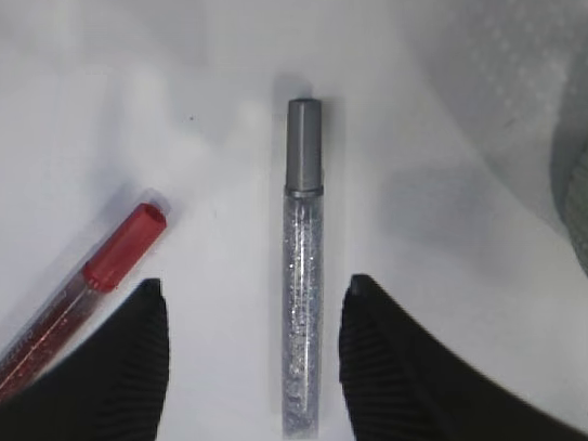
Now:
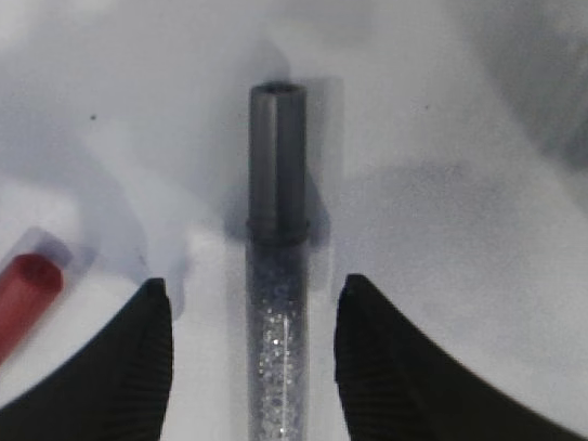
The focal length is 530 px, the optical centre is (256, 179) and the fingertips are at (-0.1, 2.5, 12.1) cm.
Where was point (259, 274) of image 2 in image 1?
[291, 216]
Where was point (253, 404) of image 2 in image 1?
[285, 311]
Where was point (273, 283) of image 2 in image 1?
[301, 222]
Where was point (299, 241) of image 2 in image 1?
[318, 195]
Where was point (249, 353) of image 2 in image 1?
[283, 270]
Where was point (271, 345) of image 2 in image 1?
[298, 263]
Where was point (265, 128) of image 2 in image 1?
[297, 123]
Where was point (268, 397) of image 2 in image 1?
[295, 305]
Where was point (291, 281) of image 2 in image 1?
[313, 222]
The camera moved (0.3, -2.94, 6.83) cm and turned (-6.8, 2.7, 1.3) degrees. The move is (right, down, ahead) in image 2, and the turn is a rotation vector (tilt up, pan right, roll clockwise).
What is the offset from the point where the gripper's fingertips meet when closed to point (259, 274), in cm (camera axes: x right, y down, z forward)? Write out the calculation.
Match in image 1: (291, 216)
Lens distortion: small
With the camera's turn undone = (291, 216) rotated by (6.8, -2.7, -1.3) degrees = (266, 152)
Parallax in y = 152 - 274 = -122 px
Pixels from centre = 152 - 179 = -27 px
Depth = (focal length · move down - pixels from centre · move ahead) / parallax = (530 · (-2.94) - (-27) · 6.83) / (-122) = (-1558.2 - (-184.41)) / (-122) = -1373.79 / (-122) = 11.3 cm
Right of the camera = (x - centre x) · depth / focal length = (259 - 256) · 11.3 / 530 = 0.1 cm
Down from the camera = (y - centre y) · depth / focal length = (274 - 179) · 11.3 / 530 = 2.0 cm
From the fingertips = (right, down, depth) - fingertips = (0.1, 2.0, 11.3) - (-0.1, 2.5, 12.1) = (0.2, -0.5, -0.8) cm
Is that point where the fingertips would close? yes
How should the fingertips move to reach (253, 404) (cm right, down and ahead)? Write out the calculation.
Match in image 1: (285, 311)
Lens distortion: small
With the camera's turn undone = (285, 311) rotated by (6.8, -2.7, -1.3) degrees = (262, 245)
Parallax in y = 245 - 404 = -159 px
Pixels from centre = 245 - 179 = 66 px
Depth = (focal length · move down - pixels from centre · move ahead) / parallax = (530 · (-2.94) - 66 · 6.83) / (-159) = (-1558.2 - 450.78) / (-159) = -2008.98 / (-159) = 12.6 cm
Right of the camera = (x - centre x) · depth / focal length = (253 - 256) · 12.6 / 530 = -0.1 cm
Down from the camera = (y - centre y) · depth / focal length = (404 - 179) · 12.6 / 530 = 5.3 cm
From the fingertips = (right, down, depth) - fingertips = (-0.1, 5.3, 12.6) - (-0.1, 2.5, 12.1) = (0.0, 2.8, 0.5) cm
Is that point where the fingertips would close? no
